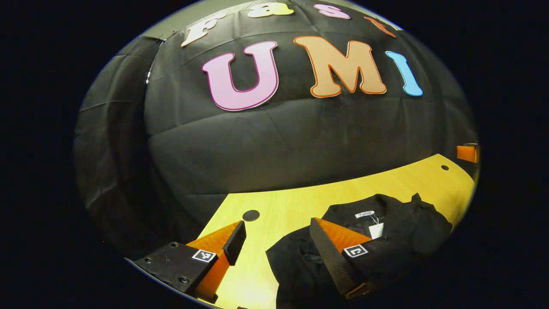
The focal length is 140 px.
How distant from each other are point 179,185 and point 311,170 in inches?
23.13

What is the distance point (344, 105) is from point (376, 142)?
20.4 centimetres

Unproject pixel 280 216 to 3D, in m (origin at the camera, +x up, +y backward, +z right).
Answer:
(-0.183, -0.330, 0.016)

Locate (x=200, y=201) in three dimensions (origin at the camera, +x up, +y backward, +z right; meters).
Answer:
(-0.239, -0.530, -0.343)

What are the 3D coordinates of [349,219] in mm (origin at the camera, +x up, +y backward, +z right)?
(-157, -234, 164)

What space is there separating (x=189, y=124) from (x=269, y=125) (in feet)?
1.06

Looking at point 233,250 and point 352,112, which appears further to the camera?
point 352,112

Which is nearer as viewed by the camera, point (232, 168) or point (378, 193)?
point (378, 193)

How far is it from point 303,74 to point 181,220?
93.7cm

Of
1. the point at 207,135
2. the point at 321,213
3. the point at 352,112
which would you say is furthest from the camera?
the point at 207,135

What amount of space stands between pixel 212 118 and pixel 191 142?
13.9 centimetres

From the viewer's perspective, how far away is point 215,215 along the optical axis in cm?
36.3

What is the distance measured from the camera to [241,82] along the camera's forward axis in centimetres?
39.3

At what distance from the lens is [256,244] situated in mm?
241

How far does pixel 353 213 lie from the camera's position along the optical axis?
25.0cm

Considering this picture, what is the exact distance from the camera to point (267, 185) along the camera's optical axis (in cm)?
48.7

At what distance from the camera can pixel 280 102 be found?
15.79 inches

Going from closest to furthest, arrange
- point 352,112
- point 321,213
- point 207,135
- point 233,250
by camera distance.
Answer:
1. point 233,250
2. point 321,213
3. point 352,112
4. point 207,135

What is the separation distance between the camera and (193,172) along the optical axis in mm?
492

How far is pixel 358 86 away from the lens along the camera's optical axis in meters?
0.34

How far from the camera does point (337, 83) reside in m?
0.35

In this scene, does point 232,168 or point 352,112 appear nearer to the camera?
point 352,112

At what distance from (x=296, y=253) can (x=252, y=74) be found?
0.56 m
